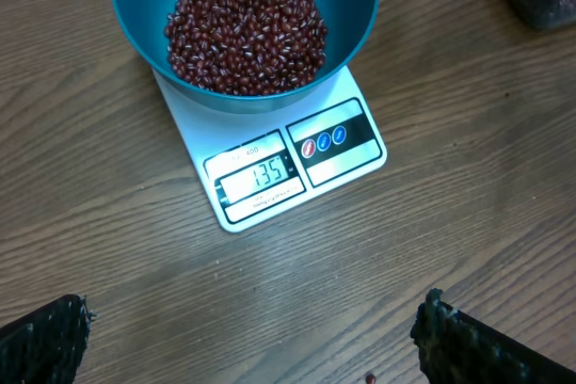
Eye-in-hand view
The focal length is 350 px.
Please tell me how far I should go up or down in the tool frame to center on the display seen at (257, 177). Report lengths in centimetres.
3.9 cm down
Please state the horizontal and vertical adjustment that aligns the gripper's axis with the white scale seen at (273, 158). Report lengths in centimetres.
1.3 cm right and 2.6 cm down
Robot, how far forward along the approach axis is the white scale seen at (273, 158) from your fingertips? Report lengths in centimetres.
Approximately 19.4 cm
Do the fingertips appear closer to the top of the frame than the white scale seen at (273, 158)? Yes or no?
No
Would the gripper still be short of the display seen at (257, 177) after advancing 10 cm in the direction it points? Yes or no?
Yes
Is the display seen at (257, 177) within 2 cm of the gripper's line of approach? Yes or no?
No
